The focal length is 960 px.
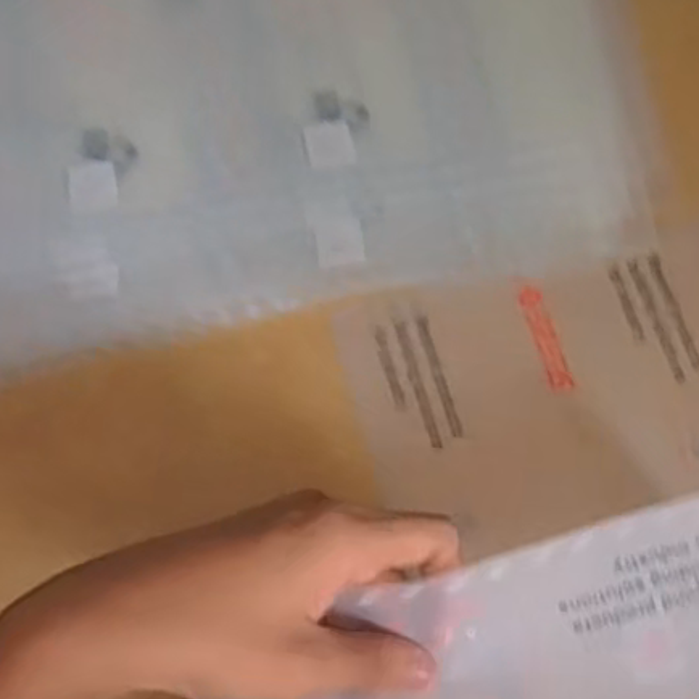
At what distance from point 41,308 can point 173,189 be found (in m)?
0.081

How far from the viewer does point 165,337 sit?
1.489ft

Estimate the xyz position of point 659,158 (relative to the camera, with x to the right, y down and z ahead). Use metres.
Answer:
(0.147, -0.089, 0.453)

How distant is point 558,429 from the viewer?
0.406 meters

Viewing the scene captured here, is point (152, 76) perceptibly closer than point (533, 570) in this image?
No

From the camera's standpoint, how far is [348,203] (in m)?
0.469

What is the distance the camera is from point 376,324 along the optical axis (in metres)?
0.440

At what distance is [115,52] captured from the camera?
528 millimetres

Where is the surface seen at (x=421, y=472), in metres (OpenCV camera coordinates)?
(0.031, 0.053, 0.407)

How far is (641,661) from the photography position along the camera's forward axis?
339 millimetres

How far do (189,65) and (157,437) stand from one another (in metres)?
0.194

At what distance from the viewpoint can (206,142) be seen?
0.496 m

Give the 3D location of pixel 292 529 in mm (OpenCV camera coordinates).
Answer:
(-17, 58, 313)

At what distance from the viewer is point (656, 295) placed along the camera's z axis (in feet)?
1.402

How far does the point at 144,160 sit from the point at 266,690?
28.3 centimetres

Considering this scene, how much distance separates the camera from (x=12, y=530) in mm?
424

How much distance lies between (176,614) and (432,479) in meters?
0.138

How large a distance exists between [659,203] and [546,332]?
85 millimetres

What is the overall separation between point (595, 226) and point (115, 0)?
27.2cm
